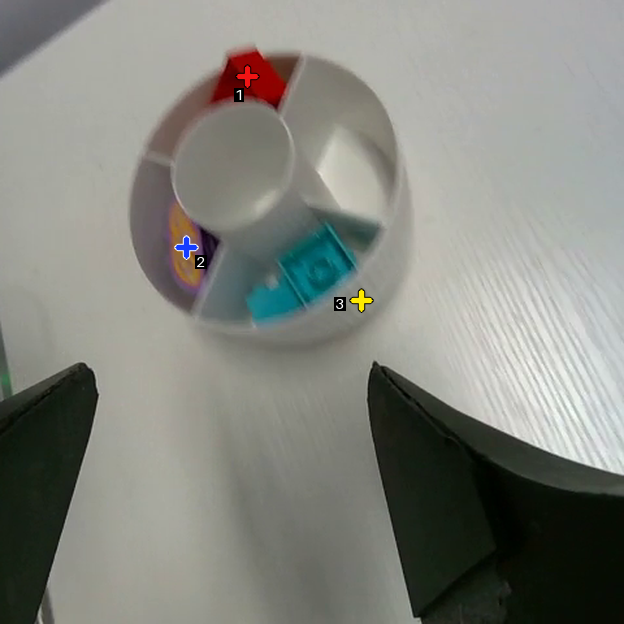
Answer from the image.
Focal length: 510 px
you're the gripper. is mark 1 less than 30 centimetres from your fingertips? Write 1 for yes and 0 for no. 1
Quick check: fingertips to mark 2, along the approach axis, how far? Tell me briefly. 11.8 centimetres.
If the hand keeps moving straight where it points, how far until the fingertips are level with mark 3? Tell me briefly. 9.1 centimetres ahead.
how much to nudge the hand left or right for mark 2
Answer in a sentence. It's 2.9 centimetres left.
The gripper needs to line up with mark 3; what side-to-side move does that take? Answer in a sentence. It's 6.2 centimetres right.
